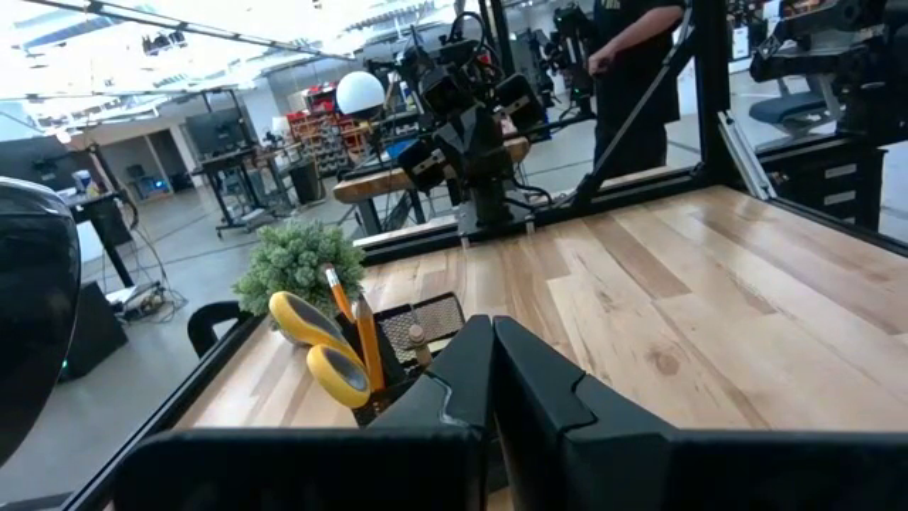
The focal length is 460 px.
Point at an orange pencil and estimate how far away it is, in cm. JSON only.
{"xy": [338, 293], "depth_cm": 34.9}
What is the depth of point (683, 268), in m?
0.508
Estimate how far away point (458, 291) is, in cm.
59.8
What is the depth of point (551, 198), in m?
0.758
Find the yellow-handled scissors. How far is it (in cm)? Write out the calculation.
Pixel: (332, 359)
Opposite edges: (282, 291), (363, 403)
Span in the image = √((363 - 282)² + (403 - 291)²) = 138 px
Real span ≈ 6.4 cm
Distance = focal length · real span / span in the image = 460 · 6.4 / 138 = 21.3 cm
